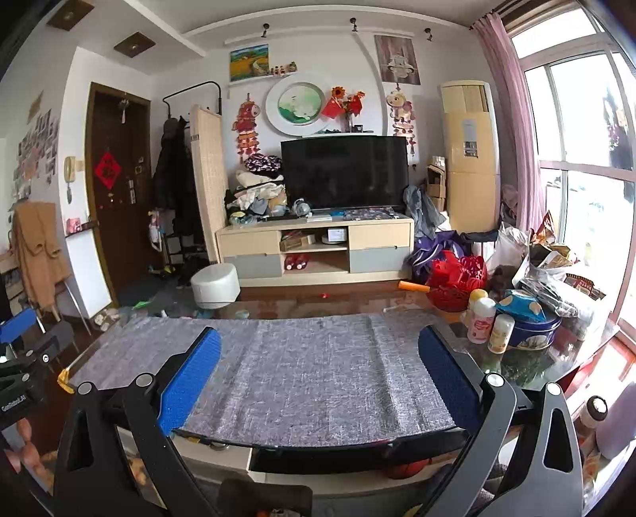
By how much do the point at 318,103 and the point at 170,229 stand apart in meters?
1.862

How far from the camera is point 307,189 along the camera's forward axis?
200.8 cm

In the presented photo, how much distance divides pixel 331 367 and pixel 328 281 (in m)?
1.360

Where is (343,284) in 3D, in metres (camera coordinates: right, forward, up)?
(0.189, 1.802, -0.172)

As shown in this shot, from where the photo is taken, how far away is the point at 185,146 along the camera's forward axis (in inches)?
76.18

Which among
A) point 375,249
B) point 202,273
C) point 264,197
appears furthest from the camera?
point 264,197

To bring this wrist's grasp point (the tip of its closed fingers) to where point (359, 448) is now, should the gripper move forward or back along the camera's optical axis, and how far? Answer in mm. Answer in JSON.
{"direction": "forward", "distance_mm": 163}

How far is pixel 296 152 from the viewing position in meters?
1.928

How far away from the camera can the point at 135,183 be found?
6.643 feet

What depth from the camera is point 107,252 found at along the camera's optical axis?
5.403 ft

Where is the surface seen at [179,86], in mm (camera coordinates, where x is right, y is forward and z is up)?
(-1452, 1763, 1830)

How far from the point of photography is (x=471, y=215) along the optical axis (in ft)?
5.493

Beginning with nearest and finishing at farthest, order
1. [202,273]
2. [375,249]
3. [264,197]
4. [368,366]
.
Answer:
[368,366] → [202,273] → [375,249] → [264,197]

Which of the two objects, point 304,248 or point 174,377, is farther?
point 304,248

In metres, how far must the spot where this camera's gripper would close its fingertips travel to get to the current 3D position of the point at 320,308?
1.387

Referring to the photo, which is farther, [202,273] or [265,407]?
[202,273]

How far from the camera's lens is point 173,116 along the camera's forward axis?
1.870 m

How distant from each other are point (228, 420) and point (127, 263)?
7.883 ft

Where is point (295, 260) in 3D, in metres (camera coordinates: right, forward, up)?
(-0.171, 1.923, 0.008)

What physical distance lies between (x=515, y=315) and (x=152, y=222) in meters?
2.658

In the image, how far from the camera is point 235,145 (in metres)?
2.015

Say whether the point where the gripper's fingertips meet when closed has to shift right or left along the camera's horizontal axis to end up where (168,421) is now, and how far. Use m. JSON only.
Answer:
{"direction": "left", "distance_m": 0.053}

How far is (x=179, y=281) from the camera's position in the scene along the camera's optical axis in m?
1.983

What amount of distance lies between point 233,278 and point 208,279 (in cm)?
18.1

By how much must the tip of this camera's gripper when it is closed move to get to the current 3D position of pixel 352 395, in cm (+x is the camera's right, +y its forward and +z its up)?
(6.3, 27.1, -20.9)

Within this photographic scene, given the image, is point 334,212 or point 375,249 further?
point 334,212

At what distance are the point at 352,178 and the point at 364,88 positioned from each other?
918mm
